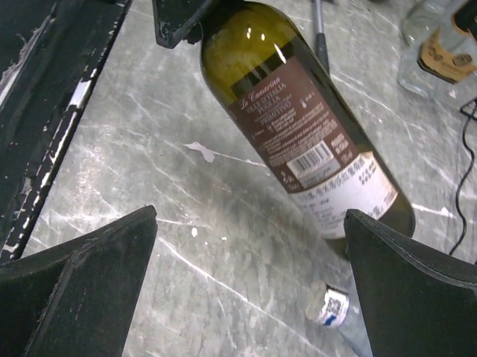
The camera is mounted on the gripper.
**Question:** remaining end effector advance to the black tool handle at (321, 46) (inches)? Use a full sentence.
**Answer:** Along the gripper's pointing direction, the black tool handle at (321, 46) lies ahead of the fingertips by 11.9 inches.

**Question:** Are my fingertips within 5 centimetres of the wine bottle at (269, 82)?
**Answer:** No

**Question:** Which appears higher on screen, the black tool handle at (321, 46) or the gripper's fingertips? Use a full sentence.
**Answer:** The black tool handle at (321, 46) is higher in the picture.

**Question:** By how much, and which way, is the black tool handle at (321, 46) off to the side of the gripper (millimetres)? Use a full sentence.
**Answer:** The lateral move that lines the hand up with the black tool handle at (321, 46) is 80 millimetres right.

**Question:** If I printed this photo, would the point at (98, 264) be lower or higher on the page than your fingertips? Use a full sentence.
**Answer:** The point at (98, 264) is lower in the photo.

